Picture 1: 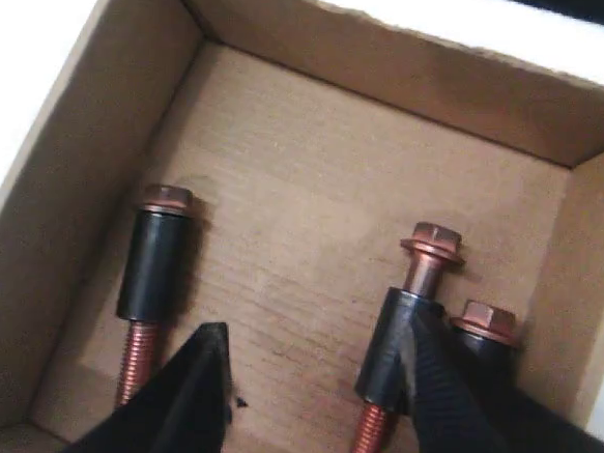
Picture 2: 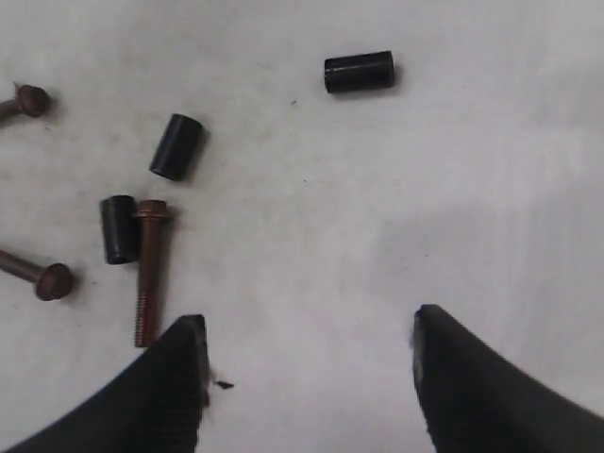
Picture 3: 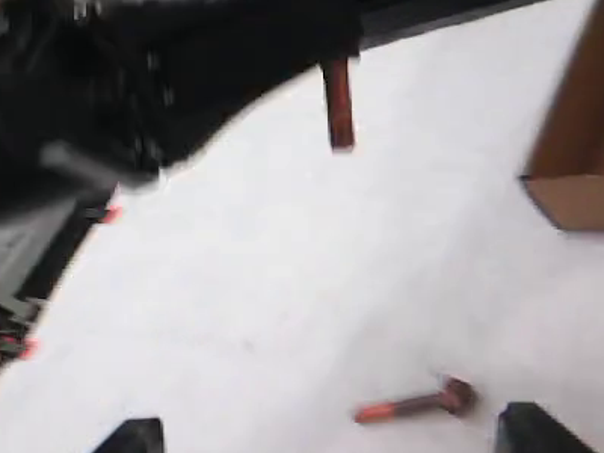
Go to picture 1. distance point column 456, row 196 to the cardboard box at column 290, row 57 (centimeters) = 7.0
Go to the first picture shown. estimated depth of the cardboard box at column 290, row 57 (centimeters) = 16.2
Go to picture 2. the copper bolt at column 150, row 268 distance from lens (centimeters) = 23.4
